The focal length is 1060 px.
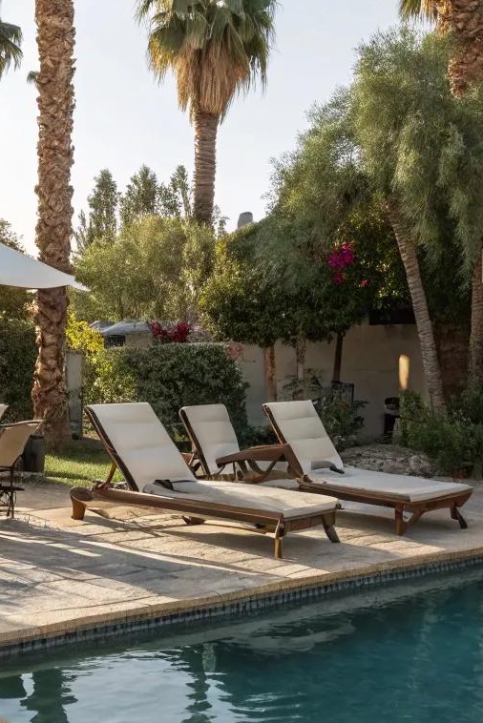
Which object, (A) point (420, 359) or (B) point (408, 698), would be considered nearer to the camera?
(B) point (408, 698)

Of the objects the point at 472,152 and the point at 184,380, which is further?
the point at 184,380

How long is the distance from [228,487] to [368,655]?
300 cm

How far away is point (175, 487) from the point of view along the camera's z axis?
32.1 ft

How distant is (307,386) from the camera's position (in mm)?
17645

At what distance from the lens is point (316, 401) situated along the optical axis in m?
16.7

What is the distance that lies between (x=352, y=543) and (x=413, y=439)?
471cm

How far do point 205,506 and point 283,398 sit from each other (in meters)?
10.5

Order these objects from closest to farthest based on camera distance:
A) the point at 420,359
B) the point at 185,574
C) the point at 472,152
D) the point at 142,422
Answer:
1. the point at 185,574
2. the point at 142,422
3. the point at 472,152
4. the point at 420,359

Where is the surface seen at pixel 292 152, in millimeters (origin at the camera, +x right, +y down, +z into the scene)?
(784, -3213, 16039)

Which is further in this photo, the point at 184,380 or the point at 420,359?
the point at 420,359

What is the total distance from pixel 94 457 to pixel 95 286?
76.9ft

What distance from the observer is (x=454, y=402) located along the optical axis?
1475 cm

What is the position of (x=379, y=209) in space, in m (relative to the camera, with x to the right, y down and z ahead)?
(2.12, -2.34, 16.15)

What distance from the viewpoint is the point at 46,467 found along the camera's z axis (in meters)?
14.2

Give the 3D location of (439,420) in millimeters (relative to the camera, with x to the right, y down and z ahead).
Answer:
(2593, 755, 14003)

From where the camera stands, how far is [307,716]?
19.8 ft

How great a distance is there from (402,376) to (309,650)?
12.8m

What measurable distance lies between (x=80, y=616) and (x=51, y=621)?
21cm

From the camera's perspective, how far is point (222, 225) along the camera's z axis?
3671 cm

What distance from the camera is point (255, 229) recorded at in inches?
697

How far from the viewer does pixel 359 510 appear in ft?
36.6

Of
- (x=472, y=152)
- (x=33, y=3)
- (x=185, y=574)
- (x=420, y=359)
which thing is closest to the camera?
(x=185, y=574)
